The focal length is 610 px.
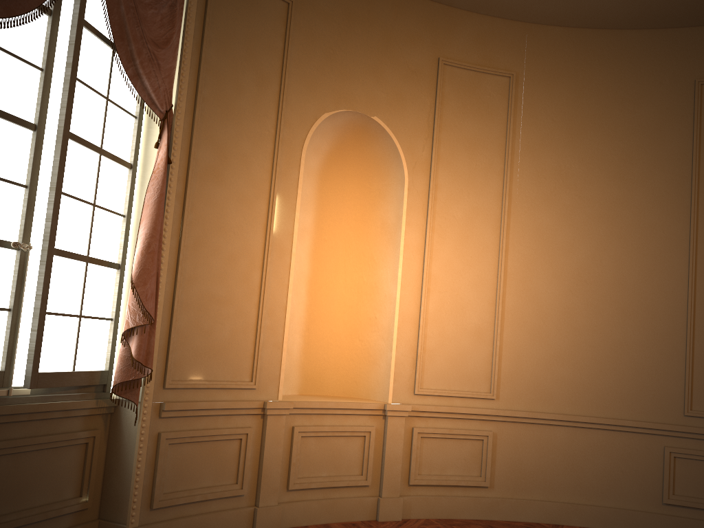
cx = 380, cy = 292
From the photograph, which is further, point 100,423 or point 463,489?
point 463,489

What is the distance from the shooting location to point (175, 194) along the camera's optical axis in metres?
3.74

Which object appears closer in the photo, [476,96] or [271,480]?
[271,480]

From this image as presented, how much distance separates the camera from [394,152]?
197 inches

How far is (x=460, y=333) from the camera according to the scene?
5.04m

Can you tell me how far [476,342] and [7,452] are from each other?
3.36m

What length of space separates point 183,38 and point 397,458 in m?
3.31

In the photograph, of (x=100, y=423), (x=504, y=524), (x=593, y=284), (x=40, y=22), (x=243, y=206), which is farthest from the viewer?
(x=593, y=284)

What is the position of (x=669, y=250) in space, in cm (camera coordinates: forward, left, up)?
(509, -241, 35)

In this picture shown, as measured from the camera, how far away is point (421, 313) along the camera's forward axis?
4.93 metres

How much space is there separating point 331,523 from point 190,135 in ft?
9.50

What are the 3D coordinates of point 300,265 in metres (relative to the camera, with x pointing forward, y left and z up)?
(4.92, 0.64, 0.21)

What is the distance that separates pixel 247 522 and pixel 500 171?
341 centimetres

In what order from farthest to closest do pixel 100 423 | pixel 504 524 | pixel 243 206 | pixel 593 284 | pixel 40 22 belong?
pixel 593 284
pixel 504 524
pixel 243 206
pixel 100 423
pixel 40 22

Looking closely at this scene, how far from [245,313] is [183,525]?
1.38 meters

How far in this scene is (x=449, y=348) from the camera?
197 inches

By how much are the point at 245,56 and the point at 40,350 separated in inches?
91.6

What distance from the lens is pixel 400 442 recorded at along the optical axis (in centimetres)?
477

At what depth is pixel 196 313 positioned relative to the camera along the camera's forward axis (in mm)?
3865

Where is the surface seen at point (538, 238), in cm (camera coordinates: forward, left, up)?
(521, -135, 46)

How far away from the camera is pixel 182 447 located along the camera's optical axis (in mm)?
3795

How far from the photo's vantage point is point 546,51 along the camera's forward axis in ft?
17.6

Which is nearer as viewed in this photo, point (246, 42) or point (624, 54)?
point (246, 42)
